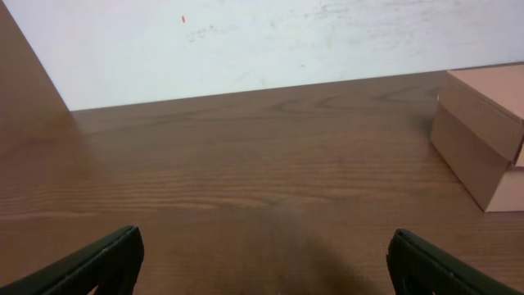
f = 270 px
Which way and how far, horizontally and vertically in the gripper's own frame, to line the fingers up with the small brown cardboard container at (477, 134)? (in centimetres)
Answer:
22 centimetres right, 3 centimetres down
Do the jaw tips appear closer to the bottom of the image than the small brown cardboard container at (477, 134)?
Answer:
yes
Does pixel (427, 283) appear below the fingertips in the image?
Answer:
yes
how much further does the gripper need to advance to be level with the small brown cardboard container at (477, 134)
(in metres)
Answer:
around 0.17 metres
